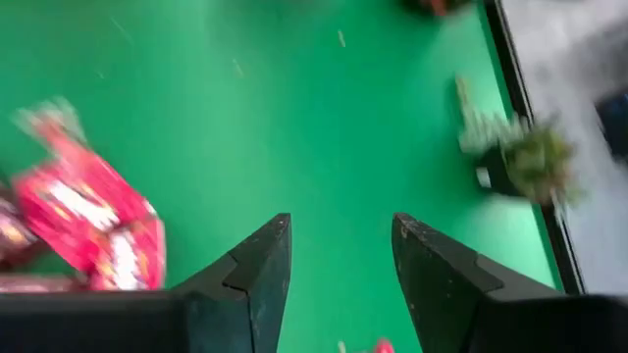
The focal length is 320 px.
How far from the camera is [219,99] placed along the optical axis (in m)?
0.319

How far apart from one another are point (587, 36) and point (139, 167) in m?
3.385

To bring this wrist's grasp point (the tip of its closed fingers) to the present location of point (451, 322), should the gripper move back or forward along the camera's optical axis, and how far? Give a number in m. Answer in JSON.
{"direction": "back", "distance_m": 0.038}

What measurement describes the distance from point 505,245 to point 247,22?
0.437m

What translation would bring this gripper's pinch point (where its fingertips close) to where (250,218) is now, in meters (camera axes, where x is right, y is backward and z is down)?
(-0.070, -0.197, 0.024)

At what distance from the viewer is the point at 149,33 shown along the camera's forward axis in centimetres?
30.5

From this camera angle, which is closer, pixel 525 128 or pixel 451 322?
pixel 451 322

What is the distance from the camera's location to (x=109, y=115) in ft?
0.908

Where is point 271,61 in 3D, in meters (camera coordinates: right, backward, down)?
(-0.046, -0.351, -0.125)

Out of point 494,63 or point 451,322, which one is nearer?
point 451,322

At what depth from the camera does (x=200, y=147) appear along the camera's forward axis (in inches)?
11.88

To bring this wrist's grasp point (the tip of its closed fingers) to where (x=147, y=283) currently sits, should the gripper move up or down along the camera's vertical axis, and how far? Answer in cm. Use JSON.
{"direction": "down", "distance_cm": 6.2}

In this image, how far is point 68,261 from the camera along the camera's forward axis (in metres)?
0.231

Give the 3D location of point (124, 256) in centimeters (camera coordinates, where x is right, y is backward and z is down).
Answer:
(-14.0, -23.4, 6.1)

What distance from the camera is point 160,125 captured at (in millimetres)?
292

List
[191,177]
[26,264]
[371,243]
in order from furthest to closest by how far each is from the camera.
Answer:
[371,243] → [191,177] → [26,264]

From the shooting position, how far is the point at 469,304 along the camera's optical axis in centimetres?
6.5

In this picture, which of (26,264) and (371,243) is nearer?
(26,264)

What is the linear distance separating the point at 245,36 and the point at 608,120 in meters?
2.955

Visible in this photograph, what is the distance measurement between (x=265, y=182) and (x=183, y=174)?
3.05 inches

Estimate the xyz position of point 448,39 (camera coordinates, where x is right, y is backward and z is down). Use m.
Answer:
(0.206, -0.479, -0.204)

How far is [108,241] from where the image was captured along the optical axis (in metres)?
0.238

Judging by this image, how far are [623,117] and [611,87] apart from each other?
1.280 feet

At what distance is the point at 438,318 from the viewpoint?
0.077 metres

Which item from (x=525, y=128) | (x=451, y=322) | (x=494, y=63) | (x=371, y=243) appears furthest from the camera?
(x=494, y=63)

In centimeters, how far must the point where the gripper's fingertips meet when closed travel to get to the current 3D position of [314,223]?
22.4

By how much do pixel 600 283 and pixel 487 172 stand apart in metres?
2.178
